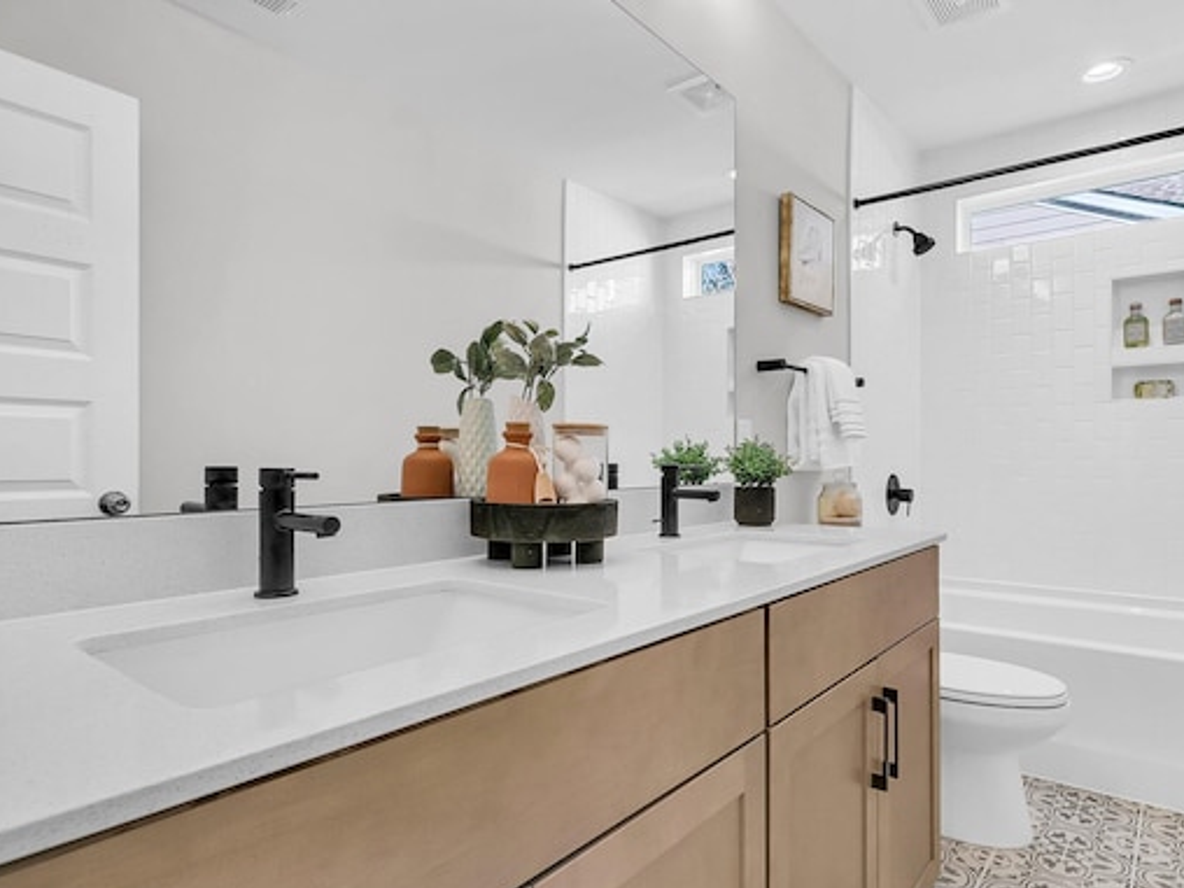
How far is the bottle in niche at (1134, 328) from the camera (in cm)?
315.6
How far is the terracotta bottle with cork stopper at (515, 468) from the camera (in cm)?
121.8
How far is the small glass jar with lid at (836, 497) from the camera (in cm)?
230.5
